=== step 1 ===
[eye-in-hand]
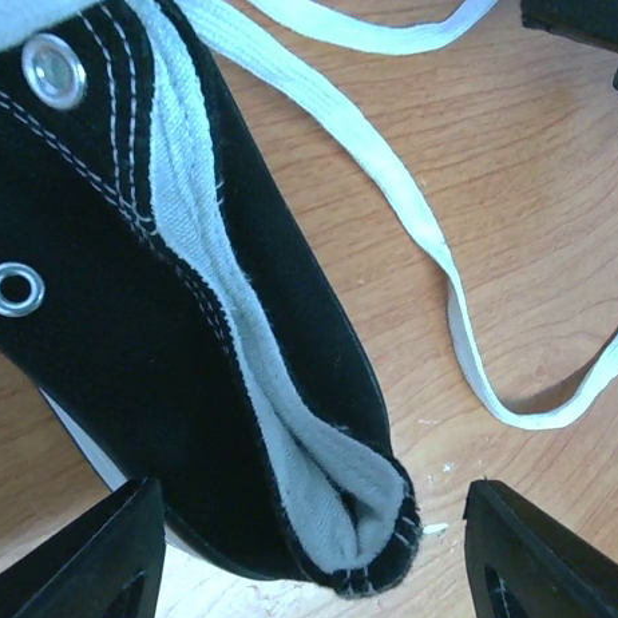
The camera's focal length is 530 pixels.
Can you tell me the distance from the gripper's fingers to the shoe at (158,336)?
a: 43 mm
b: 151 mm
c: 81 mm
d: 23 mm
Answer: a
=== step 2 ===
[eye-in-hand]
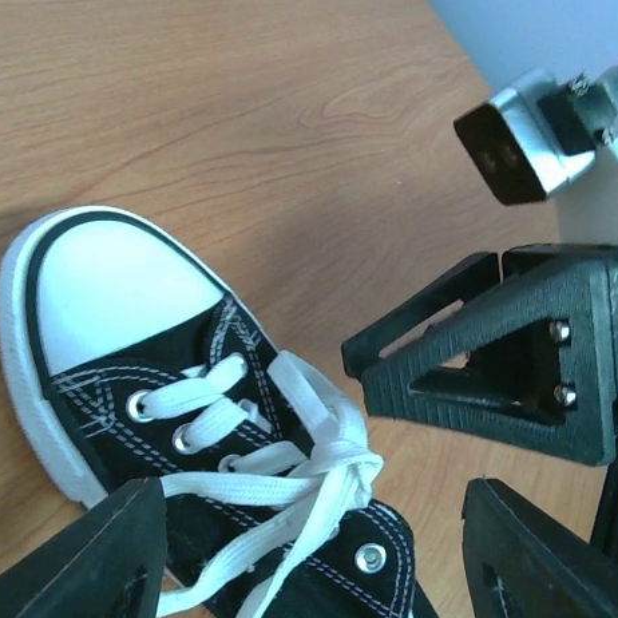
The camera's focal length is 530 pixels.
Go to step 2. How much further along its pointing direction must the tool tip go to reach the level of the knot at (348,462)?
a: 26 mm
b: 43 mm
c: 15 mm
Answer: b
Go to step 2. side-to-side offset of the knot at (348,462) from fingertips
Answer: Right 9 mm
